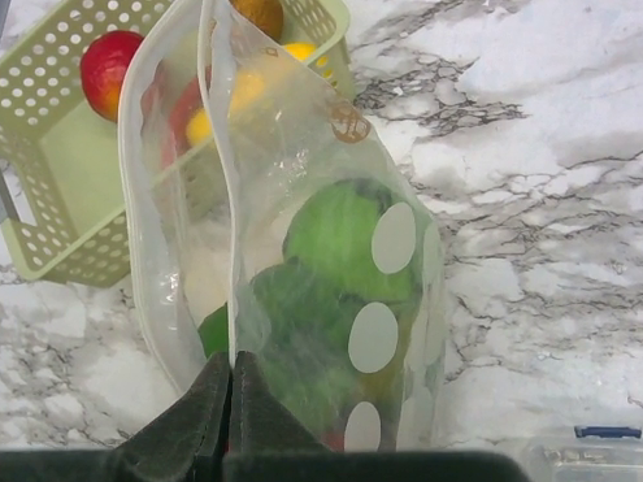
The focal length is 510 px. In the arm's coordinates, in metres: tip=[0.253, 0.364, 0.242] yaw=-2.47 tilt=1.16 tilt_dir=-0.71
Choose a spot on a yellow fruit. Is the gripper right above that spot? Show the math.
Yellow fruit: pixel (255, 3)
Spot straight below the gripper: (382, 401)
Gap right in the image ≈ -0.064 m
Gap up in the image ≈ 0.304 m
Image right, in the arm's axes = (cos(yaw), sin(yaw)) = (cos(-2.47), sin(-2.47)) = (-0.783, -0.622)
Image up, in the arm's axes = (-sin(yaw), cos(yaw)) = (0.622, -0.783)
Move = gap right × image right + gap up × image up = -0.064 × (-0.783, -0.622) + 0.304 × (0.622, -0.783) = (0.239, -0.198) m
Target = tip + move = (0.253, 0.364) + (0.239, -0.198) = (0.492, 0.166) m
Distance to move = √(0.239² + (-0.198)²) = 0.310 m
Lined up (within 0.02 m)? 0.310 ≥ 0.02, so no
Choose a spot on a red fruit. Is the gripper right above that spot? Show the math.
Red fruit: pixel (104, 63)
Spot straight below the gripper: (382, 401)
Gap right in the image ≈ -0.183 m
Gap up in the image ≈ 0.268 m
Image right, in the arm's axes = (cos(yaw), sin(yaw)) = (cos(-2.47), sin(-2.47)) = (-0.783, -0.622)
Image up, in the arm's axes = (-sin(yaw), cos(yaw)) = (0.622, -0.783)
Move = gap right × image right + gap up × image up = -0.183 × (-0.783, -0.622) + 0.268 × (0.622, -0.783) = (0.310, -0.096) m
Target = tip + move = (0.253, 0.364) + (0.310, -0.096) = (0.563, 0.268) m
Distance to move = √(0.310² + (-0.096)²) = 0.325 m
Lined up (within 0.02 m)? 0.325 ≥ 0.02, so no
